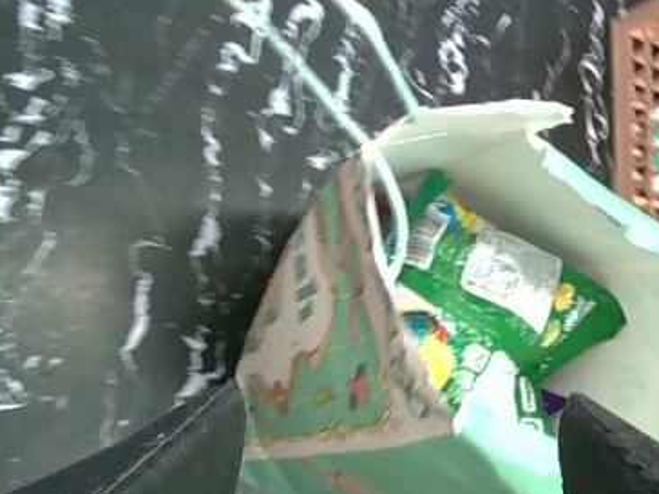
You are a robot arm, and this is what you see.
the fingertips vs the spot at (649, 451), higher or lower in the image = higher
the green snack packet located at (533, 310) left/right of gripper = right
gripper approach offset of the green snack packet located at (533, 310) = 166 mm
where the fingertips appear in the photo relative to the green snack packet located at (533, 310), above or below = below
